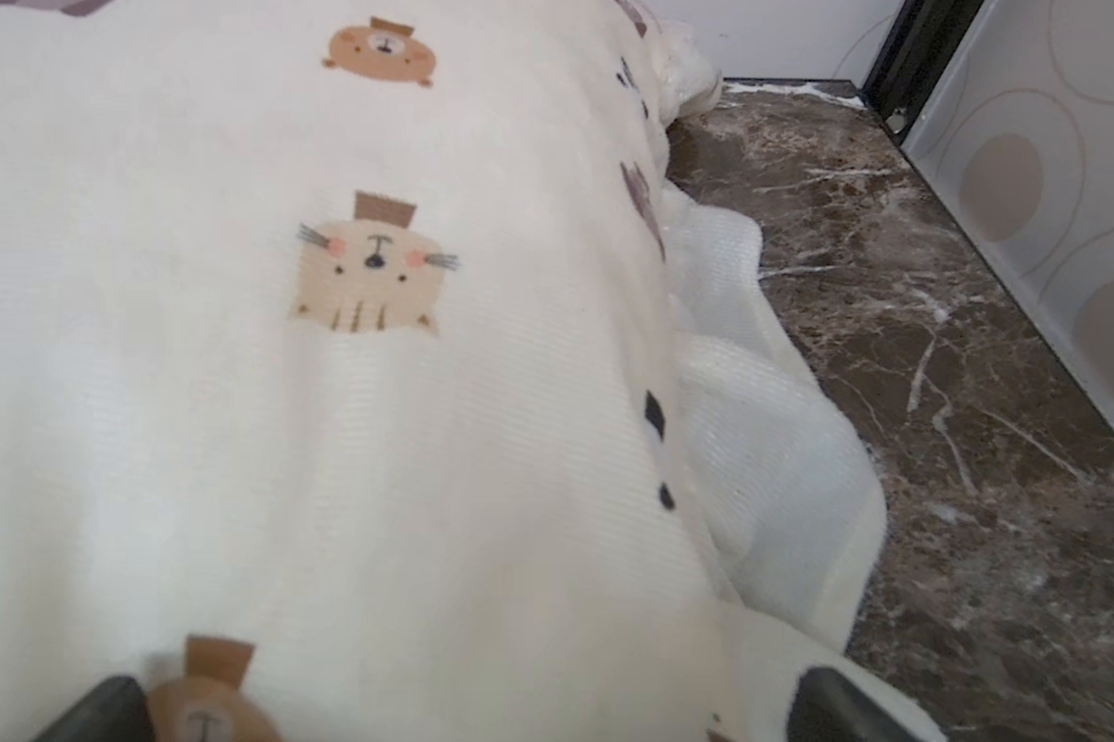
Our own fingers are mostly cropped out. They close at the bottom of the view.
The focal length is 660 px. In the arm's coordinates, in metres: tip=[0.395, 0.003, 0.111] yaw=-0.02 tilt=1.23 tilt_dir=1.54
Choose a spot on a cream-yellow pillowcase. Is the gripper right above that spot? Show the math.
Cream-yellow pillowcase: pixel (140, 359)
Going straight down, the gripper lands at: (468, 710)
Offset right in the picture ≈ -0.054 m
Offset up in the picture ≈ 0.041 m
Picture right, in the arm's axes = (cos(yaw), sin(yaw)) = (cos(-0.02), sin(-0.02)) = (1.000, -0.020)
Picture up, in the arm's axes = (-sin(yaw), cos(yaw)) = (0.020, 1.000)
Move = offset right * picture right + offset up * picture up = -0.054 * (1.000, -0.020) + 0.041 * (0.020, 1.000) = (-0.053, 0.042) m
Target = tip + move = (0.395, 0.003) + (-0.053, 0.042) = (0.342, 0.045) m
Length of the move = sqrt((-0.053)^2 + 0.042^2) = 0.068 m
Lined up (within 0.02 m)? 0.068 >= 0.02, so no
